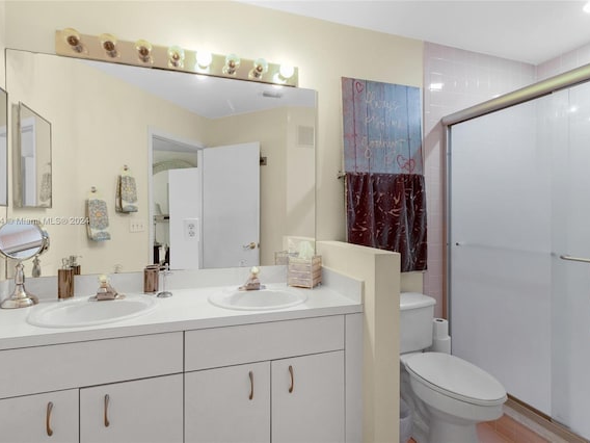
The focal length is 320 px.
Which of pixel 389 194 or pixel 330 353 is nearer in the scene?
pixel 330 353

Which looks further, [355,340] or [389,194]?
[389,194]

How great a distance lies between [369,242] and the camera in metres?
2.07

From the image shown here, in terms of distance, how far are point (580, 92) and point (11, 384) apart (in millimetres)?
2984

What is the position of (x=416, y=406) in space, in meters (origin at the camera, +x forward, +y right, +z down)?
(1.96, 0.73, 1.11)

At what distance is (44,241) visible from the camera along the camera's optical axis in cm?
149

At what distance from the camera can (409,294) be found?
2.14 metres

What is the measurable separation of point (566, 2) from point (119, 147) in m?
2.60

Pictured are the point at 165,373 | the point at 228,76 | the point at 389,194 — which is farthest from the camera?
the point at 389,194

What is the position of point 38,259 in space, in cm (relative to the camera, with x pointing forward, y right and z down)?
(150, -121, 18)

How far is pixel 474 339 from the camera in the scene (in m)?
2.34

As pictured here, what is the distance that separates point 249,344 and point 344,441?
660 mm

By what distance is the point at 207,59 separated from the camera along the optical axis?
1.75m

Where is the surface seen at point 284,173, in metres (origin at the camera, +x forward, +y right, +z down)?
(1.95, -0.07, -0.29)

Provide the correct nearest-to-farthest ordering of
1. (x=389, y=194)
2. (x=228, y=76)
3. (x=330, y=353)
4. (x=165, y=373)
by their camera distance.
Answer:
(x=165, y=373)
(x=330, y=353)
(x=228, y=76)
(x=389, y=194)

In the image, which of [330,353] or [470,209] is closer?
[330,353]

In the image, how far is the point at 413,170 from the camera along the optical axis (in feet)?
7.31

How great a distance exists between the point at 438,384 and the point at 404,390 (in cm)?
46

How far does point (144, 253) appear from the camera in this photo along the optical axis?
1.69 meters

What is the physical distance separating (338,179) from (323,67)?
71cm

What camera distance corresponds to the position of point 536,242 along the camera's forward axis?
2.07m

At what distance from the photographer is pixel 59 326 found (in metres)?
1.13

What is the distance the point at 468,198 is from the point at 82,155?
7.92 feet
